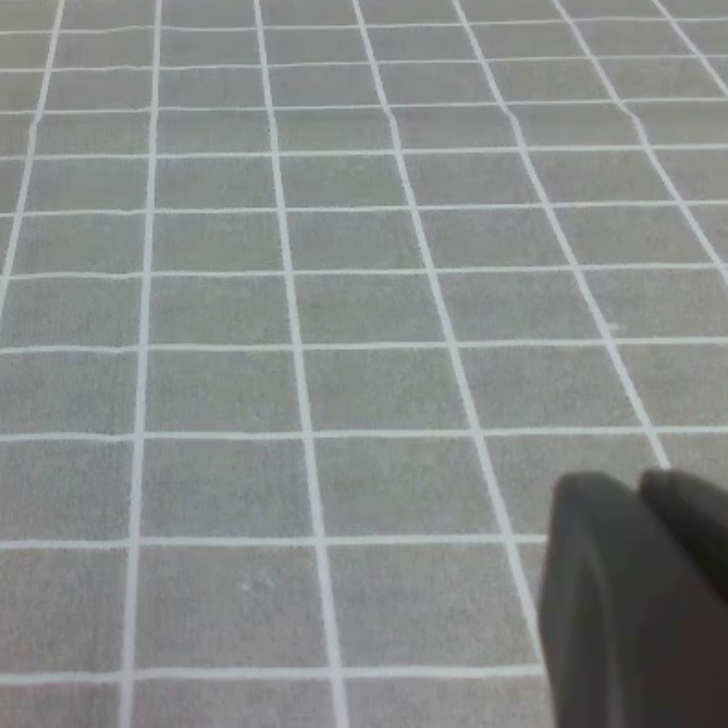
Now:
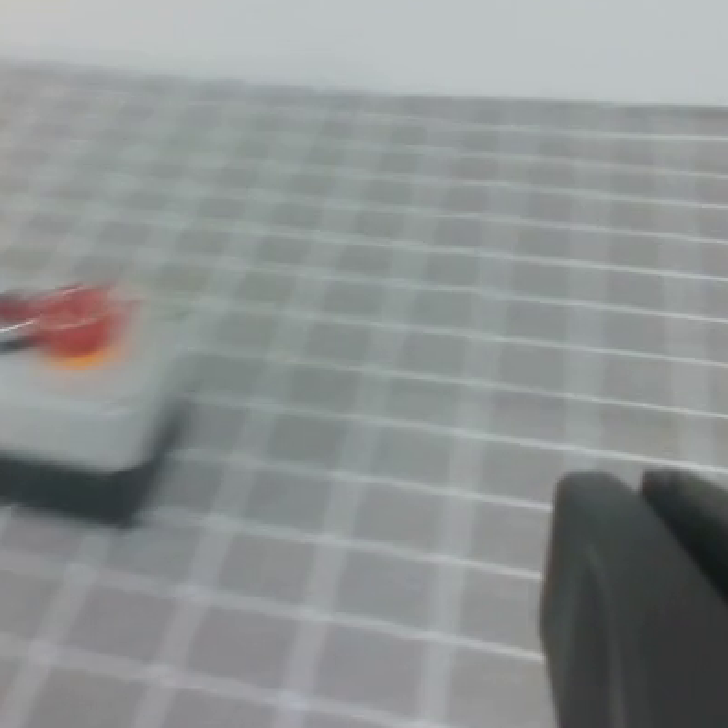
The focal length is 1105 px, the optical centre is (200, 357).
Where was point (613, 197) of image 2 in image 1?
out of view
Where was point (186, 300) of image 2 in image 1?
out of view
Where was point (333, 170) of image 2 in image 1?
out of view
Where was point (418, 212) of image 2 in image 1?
out of view
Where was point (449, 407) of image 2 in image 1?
[115, 134]
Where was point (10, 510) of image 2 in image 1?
out of view
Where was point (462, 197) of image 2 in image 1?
out of view
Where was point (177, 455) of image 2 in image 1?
out of view
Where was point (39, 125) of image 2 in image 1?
out of view
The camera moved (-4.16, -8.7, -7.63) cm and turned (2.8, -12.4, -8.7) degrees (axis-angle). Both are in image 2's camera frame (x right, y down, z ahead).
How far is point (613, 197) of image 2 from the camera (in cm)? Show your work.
Same point in image 1: out of view, so can't triangulate
Estimated depth ~ 65.1 cm
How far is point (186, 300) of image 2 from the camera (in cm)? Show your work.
Same point in image 1: out of view, so can't triangulate
Estimated depth ~ 59.5 cm
